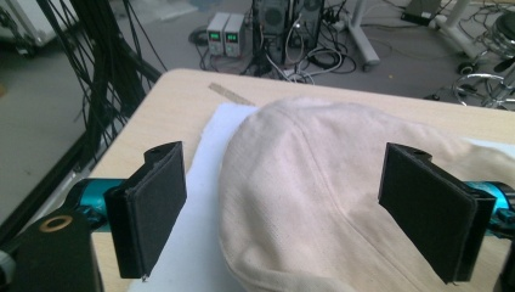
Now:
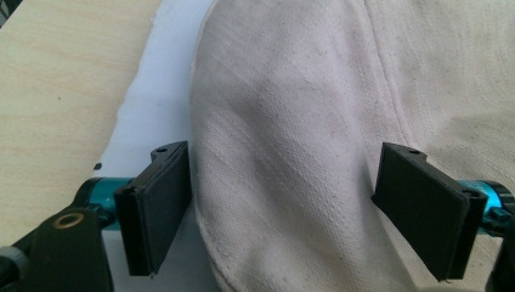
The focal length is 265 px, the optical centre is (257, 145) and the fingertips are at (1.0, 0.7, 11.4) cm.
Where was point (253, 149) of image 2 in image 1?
[245, 207]
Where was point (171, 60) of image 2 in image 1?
[210, 159]
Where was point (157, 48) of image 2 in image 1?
[202, 152]
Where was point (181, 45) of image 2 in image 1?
[216, 150]
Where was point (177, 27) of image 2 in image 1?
[215, 139]
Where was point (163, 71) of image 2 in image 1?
[205, 166]
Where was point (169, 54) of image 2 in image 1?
[209, 156]
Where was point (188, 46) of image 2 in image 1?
[219, 151]
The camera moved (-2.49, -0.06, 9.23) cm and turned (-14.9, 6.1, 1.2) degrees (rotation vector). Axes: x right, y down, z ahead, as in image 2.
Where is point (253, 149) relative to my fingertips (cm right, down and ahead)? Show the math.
In image 1: (245, 207)
Lens distortion: small
Without the rotation = (245, 207) rotated by (14.9, -6.1, -1.2) degrees = (218, 138)
Disparity in x = 218 − 253 = -35 px
Pixels from centre = 218 − 257 = -39 px
Depth = (focal length × move right − pixels from centre × move ahead) / disparity = (265 × (-2.49) − (-39) × 9.23) / (-35) = (-659.85 − (-359.97)) / (-35) = -299.88 / (-35) = 8.6 cm
Right of the camera = (x − centre x) × depth / focal length = (253 − 257) × 8.6 / 265 = -0.1 cm
Down from the camera = (y − centre y) × depth / focal length = (149 − 145) × 8.6 / 265 = 0.1 cm
From the fingertips = (right, down, depth) − fingertips = (-0.1, 0.1, 8.6) − (1.0, 0.7, 11.4) = (-1.1, -0.6, -2.8) cm
Between the fingers? maybe
